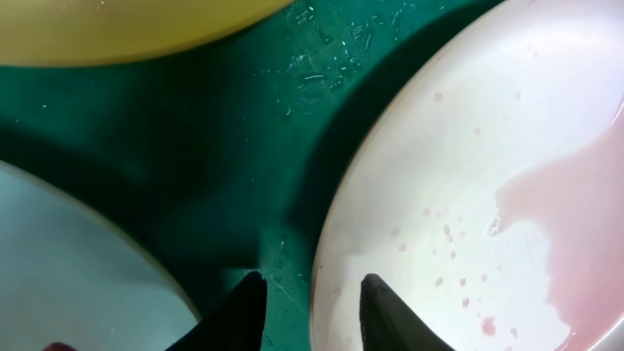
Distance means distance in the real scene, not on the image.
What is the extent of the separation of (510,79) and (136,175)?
0.116m

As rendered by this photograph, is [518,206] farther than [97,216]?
Yes

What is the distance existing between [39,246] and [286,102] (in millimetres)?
76

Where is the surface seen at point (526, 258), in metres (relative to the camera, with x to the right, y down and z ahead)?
(0.083, 0.032, 0.121)

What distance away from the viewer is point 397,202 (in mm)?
101

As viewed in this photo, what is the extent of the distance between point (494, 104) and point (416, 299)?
0.072 meters

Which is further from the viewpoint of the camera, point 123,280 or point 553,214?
point 553,214

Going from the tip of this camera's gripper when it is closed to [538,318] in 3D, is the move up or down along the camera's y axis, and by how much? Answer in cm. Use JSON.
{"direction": "down", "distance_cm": 2.7}

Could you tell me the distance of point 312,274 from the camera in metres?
0.109

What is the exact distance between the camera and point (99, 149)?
85mm

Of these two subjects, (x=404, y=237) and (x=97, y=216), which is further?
(x=404, y=237)

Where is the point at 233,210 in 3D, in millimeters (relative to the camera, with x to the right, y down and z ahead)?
(-25, 10, 98)

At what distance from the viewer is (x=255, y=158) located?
3.73 inches

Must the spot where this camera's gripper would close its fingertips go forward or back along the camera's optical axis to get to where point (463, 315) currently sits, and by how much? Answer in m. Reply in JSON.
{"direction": "forward", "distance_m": 0.027}

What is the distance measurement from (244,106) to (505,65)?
8.0 centimetres

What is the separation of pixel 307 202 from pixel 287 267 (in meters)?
0.024

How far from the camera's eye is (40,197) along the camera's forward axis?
79mm

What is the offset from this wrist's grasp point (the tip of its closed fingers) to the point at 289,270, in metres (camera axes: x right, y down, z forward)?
(-0.007, -0.002, 0.013)

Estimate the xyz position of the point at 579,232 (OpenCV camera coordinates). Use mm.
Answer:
(105, 22, 123)

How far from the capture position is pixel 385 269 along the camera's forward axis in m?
0.107

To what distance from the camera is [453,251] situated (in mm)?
112

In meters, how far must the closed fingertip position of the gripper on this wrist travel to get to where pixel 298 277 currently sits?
0.015

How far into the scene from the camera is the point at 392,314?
0.224 ft

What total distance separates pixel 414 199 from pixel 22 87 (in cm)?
11.1

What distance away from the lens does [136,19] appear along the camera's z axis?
0.076m
